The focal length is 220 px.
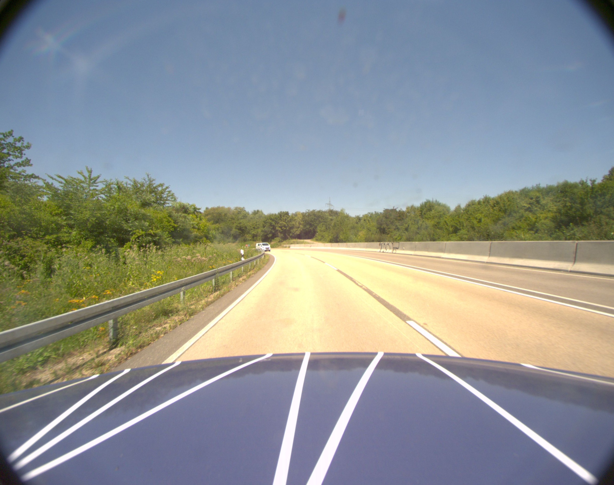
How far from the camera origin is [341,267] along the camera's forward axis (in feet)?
44.1

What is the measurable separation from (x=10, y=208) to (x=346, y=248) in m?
32.9

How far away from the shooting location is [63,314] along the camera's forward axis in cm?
433

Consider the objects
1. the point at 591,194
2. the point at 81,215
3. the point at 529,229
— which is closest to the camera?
the point at 81,215

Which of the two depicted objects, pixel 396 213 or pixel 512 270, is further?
pixel 396 213

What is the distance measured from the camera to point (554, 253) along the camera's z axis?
8.64 meters

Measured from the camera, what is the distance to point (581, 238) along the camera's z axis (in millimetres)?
11362

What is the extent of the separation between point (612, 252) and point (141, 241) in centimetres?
2285

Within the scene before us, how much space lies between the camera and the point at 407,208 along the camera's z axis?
60977 millimetres

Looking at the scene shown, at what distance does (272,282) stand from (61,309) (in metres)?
6.01

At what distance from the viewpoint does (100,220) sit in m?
12.8

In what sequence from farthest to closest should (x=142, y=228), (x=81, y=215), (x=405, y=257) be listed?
(x=405, y=257)
(x=142, y=228)
(x=81, y=215)

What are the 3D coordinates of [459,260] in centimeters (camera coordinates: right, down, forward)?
(941, 99, 1344)

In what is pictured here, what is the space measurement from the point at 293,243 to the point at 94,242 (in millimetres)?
57898

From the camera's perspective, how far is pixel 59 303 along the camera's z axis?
14.1 ft

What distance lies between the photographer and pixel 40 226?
1060cm

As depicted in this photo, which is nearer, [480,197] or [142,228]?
[142,228]

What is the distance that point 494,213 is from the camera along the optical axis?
33042mm

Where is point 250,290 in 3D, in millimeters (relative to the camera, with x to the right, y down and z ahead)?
(-2089, 1667, 7866)

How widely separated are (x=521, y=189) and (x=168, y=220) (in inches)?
2444

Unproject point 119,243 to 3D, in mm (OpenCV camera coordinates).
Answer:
(-12157, -73, 13861)

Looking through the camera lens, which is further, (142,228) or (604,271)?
(142,228)

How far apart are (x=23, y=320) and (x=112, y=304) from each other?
6.53ft
